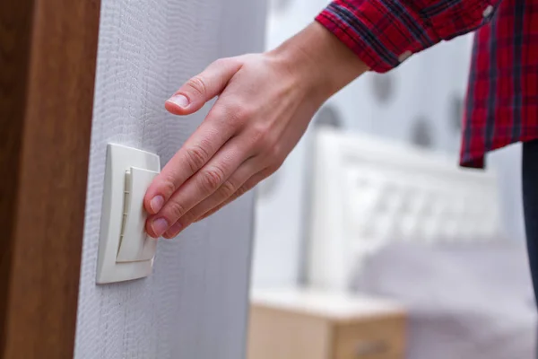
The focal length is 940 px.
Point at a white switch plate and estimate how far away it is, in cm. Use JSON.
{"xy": [132, 212], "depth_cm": 59.0}
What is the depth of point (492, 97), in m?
0.788
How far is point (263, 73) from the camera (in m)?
0.644
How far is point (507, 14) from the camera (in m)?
0.781
